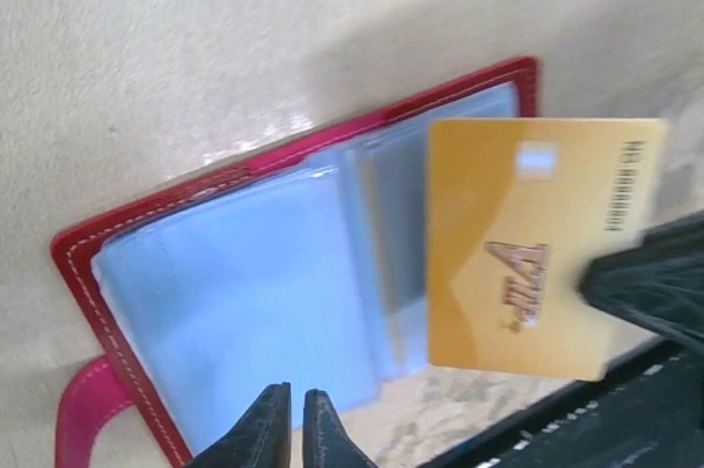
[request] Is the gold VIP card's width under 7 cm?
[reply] yes
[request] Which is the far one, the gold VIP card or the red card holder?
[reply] red card holder
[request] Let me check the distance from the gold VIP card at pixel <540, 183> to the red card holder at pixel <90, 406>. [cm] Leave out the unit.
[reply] 14.4
